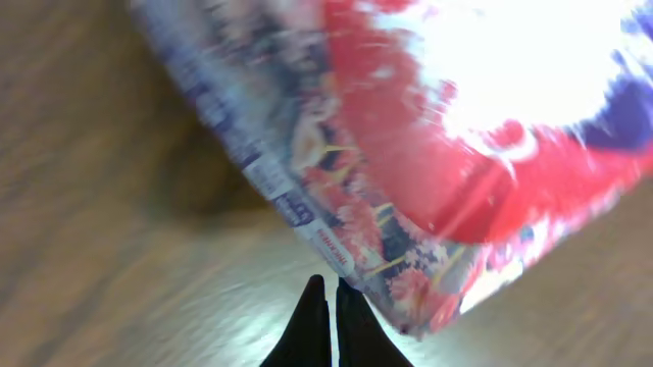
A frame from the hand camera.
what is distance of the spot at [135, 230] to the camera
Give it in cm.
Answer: Roughly 12.2 centimetres.
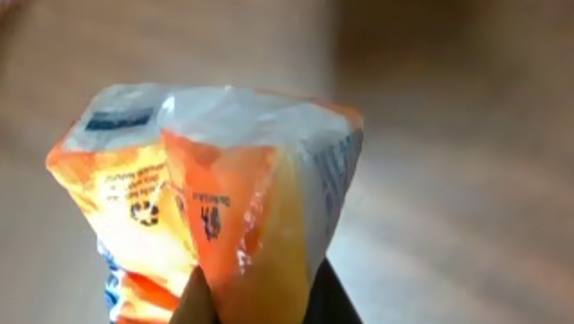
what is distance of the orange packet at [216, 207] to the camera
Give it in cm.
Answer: Roughly 7.6 centimetres.
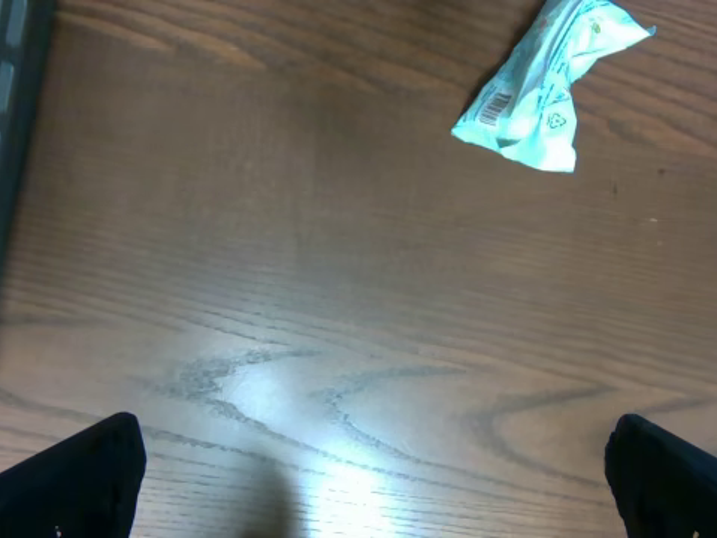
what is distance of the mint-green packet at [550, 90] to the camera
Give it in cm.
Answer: Roughly 28.5 centimetres.
